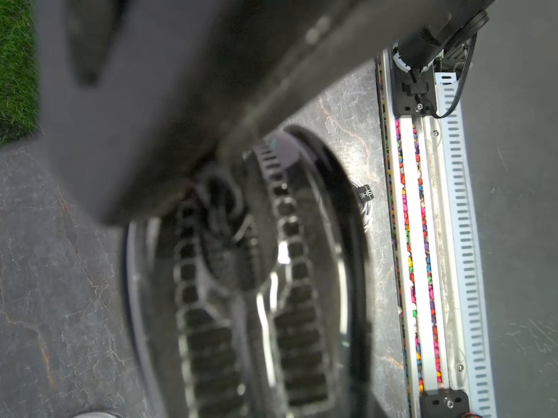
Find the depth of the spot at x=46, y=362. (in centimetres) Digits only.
33.3
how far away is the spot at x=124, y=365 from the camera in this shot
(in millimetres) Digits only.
339
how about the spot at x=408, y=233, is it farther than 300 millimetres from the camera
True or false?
true
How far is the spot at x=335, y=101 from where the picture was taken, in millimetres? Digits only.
386
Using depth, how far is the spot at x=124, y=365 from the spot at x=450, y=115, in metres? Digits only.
0.629
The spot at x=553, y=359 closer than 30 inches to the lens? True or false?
true
